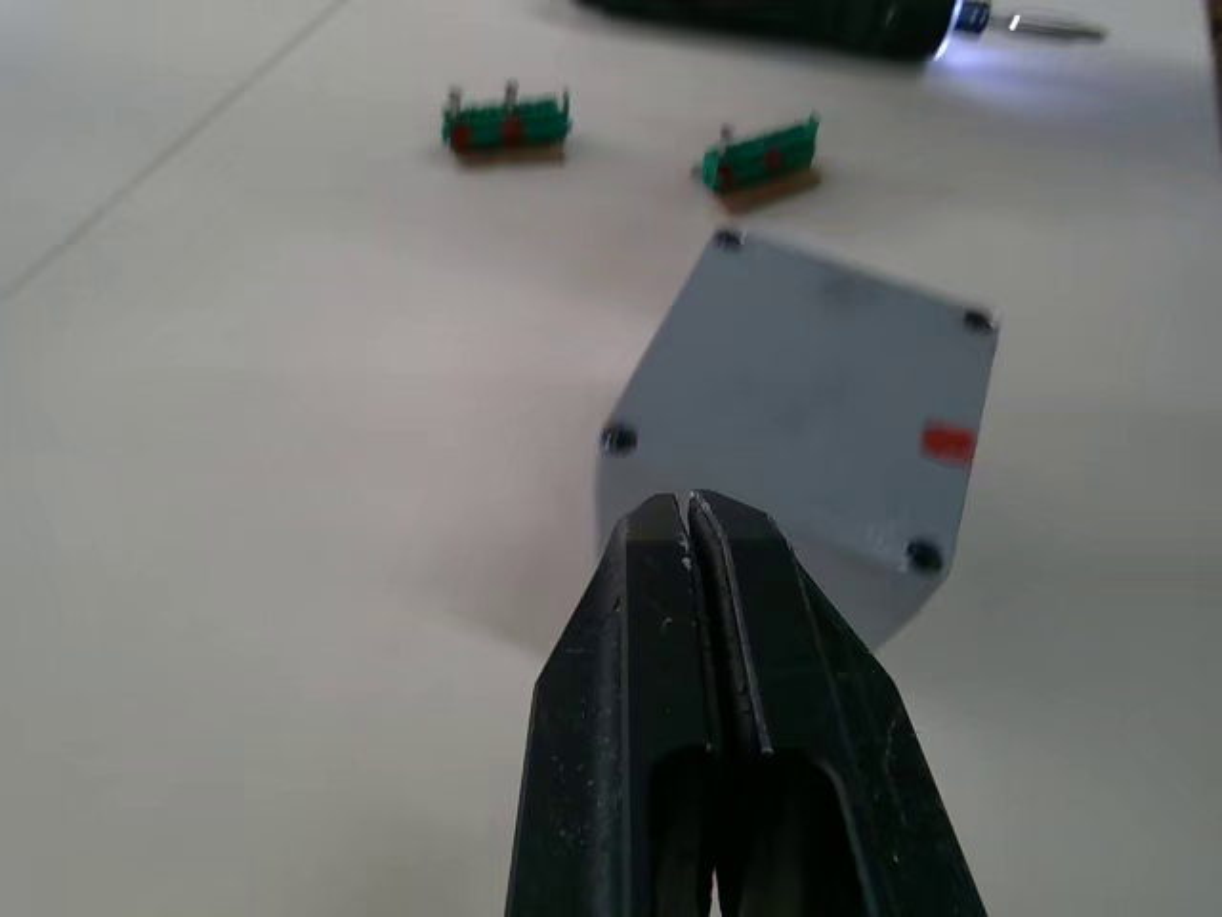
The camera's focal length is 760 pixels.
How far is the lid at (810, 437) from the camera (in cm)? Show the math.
True size ~ 7.0 cm
Opposite edges: (631, 378), (966, 489)
Apparent size = sqrt((966 - 631)**2 + (489 - 378)**2) = 353 px
Depth = focal length * true size / apparent size = 760 * 7.0 / 353 = 15.1 cm
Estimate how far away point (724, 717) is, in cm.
6.2
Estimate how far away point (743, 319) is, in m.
0.16
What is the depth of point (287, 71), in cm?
32.2
